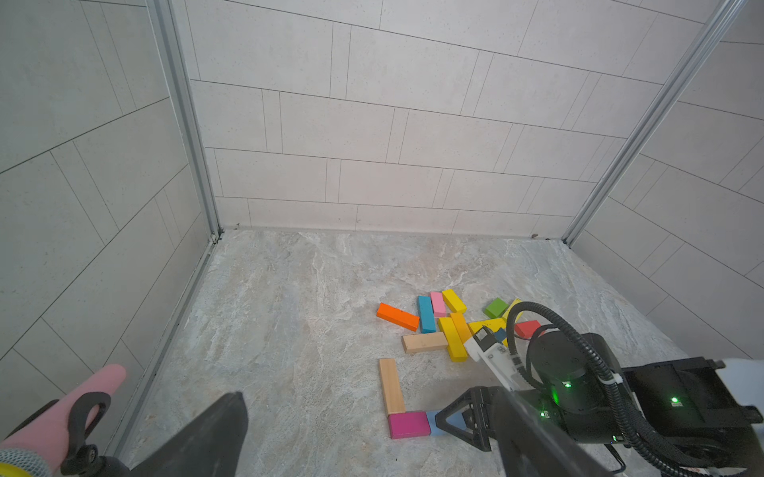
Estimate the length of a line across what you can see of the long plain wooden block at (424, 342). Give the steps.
True size: about 9.0 cm
Edge pixels: (403, 345), (447, 340)
Size in pixels = sqrt((447 - 403)^2 + (345 - 340)^2) = 44 px
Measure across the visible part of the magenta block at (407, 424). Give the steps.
True size: about 6.1 cm
Edge pixels: (389, 427), (428, 422)
Size in pixels = sqrt((428 - 389)^2 + (427 - 422)^2) = 39 px
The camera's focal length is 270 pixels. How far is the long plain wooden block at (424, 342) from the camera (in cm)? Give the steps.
Depth = focal length * true size / size in pixels = 270 * 9.0 / 44 = 55.2 cm
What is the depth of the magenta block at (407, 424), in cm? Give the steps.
Depth = focal length * true size / size in pixels = 270 * 6.1 / 39 = 42.2 cm
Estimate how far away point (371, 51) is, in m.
0.554
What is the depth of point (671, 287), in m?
0.695
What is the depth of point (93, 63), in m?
0.350
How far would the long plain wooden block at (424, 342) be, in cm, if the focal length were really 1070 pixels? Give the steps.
Depth = focal length * true size / size in pixels = 1070 * 9.0 / 44 = 218.9 cm
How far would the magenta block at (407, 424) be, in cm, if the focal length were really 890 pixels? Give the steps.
Depth = focal length * true size / size in pixels = 890 * 6.1 / 39 = 139.2 cm
